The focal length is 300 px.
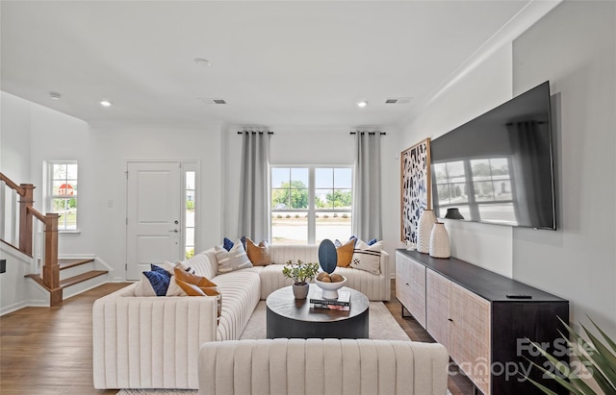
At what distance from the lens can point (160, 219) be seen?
16.4ft

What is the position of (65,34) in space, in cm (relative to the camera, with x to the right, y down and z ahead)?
(-189, -128, 234)

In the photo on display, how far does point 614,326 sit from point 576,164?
2.79ft

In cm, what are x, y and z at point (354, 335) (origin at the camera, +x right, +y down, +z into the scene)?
(37, 110, 238)

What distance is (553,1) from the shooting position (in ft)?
6.09

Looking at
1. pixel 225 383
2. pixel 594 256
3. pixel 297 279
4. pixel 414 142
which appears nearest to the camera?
pixel 225 383

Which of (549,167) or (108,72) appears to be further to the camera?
(108,72)

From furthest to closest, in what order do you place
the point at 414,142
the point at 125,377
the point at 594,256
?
the point at 414,142
the point at 125,377
the point at 594,256

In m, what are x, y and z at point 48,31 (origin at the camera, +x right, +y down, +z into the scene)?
(-2.00, -1.28, 2.31)

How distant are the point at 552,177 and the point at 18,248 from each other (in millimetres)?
5814

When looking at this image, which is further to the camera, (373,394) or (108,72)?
(108,72)

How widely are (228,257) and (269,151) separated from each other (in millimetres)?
2060

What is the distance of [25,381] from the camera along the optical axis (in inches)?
89.8

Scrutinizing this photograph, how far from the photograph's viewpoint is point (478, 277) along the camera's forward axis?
2.33m

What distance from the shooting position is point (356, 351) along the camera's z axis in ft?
3.79

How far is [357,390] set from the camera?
44.5 inches

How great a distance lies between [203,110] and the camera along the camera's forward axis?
4328 millimetres

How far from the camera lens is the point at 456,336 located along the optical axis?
7.07ft

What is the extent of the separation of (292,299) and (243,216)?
256 centimetres

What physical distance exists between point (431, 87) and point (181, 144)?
12.8 ft

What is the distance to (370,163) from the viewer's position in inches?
203

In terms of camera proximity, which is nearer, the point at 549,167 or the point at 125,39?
the point at 549,167

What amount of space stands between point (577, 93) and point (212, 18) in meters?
2.33
